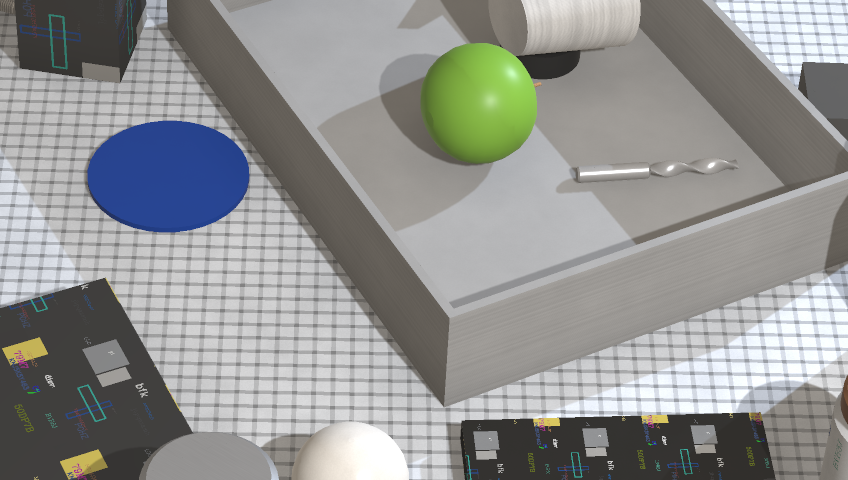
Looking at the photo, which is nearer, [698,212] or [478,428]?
[478,428]

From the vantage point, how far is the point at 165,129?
1.817m

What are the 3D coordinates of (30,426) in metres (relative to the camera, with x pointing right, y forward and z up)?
(-0.223, 1.562, -0.106)

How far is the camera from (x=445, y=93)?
1758 millimetres

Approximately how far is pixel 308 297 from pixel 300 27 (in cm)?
26.4

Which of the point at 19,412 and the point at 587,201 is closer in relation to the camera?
the point at 19,412

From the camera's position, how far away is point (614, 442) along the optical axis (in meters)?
1.610

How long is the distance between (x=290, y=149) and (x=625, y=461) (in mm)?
314

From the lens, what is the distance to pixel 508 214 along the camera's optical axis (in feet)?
5.810

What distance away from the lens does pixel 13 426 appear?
1.562m

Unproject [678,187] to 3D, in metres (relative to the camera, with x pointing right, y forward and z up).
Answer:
(0.166, 1.796, 0.034)

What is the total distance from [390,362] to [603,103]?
11.18 inches

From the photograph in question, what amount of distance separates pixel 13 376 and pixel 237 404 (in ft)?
0.451

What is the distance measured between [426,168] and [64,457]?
36.7 cm

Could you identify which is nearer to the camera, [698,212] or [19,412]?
[19,412]

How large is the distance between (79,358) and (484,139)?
0.315m

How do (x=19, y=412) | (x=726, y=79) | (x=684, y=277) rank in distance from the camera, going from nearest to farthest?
1. (x=19, y=412)
2. (x=684, y=277)
3. (x=726, y=79)

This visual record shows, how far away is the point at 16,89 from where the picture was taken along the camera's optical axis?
1.847 metres

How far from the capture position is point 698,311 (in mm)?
1712

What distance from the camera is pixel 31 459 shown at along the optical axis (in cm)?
154.4

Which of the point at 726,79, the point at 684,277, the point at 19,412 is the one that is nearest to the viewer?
the point at 19,412

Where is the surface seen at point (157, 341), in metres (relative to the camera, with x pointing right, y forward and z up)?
(-0.162, 1.679, -0.062)

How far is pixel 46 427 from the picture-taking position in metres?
1.562
